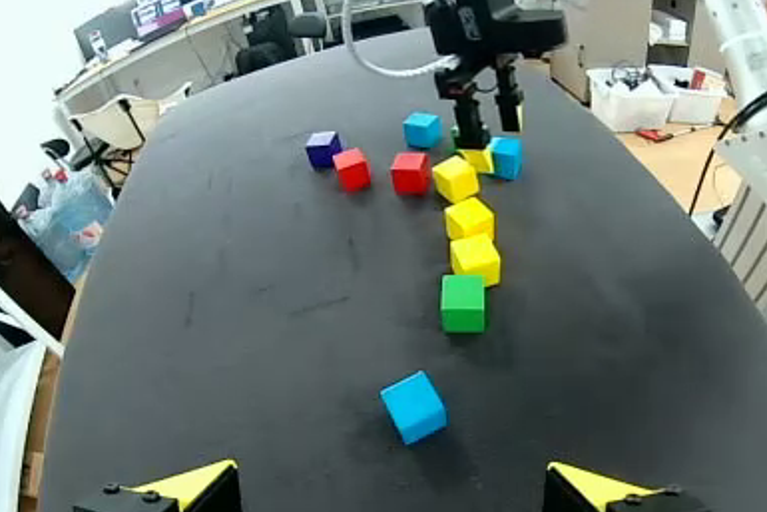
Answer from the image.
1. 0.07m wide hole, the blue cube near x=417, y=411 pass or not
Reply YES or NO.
YES.
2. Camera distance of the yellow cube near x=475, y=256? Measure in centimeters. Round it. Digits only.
31
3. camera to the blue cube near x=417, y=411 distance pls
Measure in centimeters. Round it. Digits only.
25
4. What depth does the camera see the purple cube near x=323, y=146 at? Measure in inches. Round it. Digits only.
17
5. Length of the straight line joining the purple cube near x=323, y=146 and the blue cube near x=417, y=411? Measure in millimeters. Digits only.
325
